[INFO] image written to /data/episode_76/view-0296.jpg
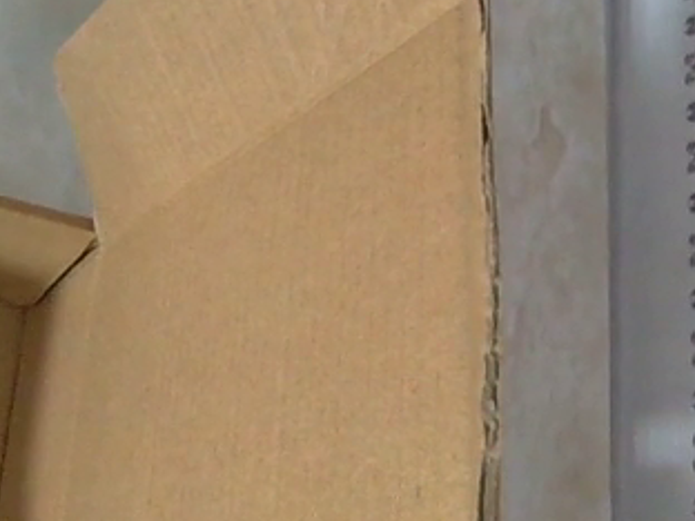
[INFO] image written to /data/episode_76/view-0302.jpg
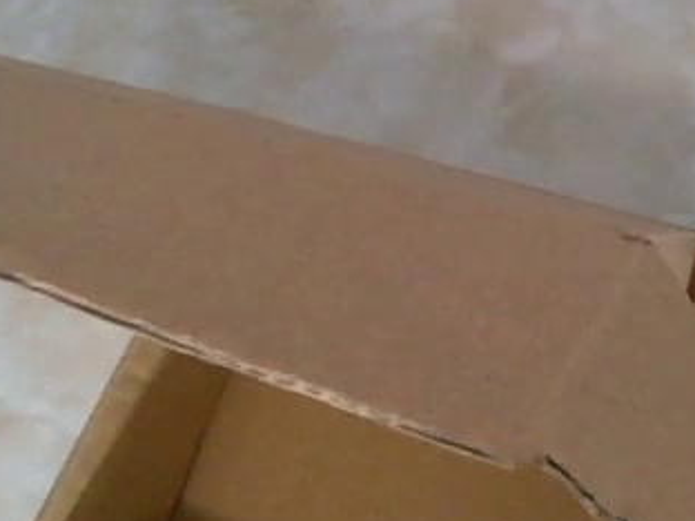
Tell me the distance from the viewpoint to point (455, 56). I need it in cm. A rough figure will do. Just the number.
36
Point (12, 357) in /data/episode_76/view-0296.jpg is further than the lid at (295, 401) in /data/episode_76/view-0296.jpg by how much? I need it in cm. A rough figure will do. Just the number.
12
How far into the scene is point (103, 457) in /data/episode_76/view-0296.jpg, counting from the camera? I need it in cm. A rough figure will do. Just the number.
22
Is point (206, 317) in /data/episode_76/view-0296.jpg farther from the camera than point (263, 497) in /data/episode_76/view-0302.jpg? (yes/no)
no
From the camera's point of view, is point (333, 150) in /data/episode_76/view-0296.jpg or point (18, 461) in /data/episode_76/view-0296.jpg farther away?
point (18, 461) in /data/episode_76/view-0296.jpg
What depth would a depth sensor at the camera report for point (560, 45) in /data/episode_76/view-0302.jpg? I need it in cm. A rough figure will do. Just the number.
34
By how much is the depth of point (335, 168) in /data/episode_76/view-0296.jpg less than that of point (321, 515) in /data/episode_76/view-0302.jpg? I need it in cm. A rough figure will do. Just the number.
12
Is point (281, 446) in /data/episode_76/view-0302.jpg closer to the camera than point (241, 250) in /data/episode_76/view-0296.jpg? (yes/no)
no
